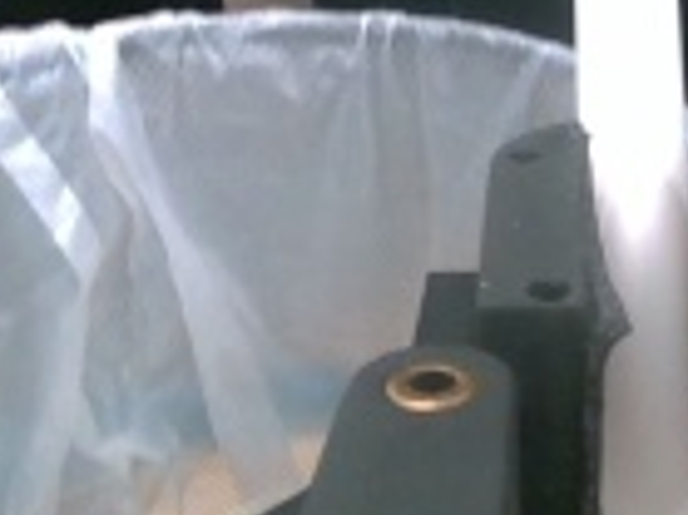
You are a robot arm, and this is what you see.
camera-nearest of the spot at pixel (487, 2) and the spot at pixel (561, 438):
the spot at pixel (561, 438)
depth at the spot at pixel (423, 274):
0.366 m
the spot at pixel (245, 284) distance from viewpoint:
0.374 m
